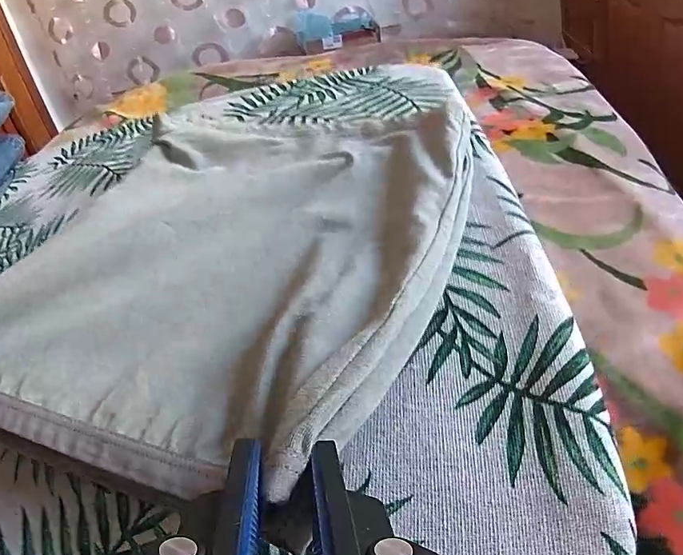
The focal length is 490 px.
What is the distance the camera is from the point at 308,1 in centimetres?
185.1

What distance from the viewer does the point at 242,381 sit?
145mm

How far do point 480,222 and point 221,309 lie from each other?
13.2cm

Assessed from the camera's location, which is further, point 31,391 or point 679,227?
point 679,227

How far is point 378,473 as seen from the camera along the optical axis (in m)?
0.147

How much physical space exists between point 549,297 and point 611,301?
0.402m

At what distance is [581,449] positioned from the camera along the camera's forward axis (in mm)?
139

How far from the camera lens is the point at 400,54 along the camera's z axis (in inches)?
51.41

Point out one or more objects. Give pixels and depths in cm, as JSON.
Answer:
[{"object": "pants", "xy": [208, 282], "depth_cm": 18.4}]

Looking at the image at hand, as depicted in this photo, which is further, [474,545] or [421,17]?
[421,17]

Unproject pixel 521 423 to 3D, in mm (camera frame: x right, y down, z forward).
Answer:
(61, 46, 152)

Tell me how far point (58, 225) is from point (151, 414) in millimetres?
254

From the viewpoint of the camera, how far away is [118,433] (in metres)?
0.137

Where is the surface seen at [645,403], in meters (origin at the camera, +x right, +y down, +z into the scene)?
(0.302, 0.112, 0.410)

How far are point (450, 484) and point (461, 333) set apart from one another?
0.062 metres

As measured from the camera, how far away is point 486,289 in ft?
0.656

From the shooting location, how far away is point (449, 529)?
12.9 cm

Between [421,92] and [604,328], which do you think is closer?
[421,92]
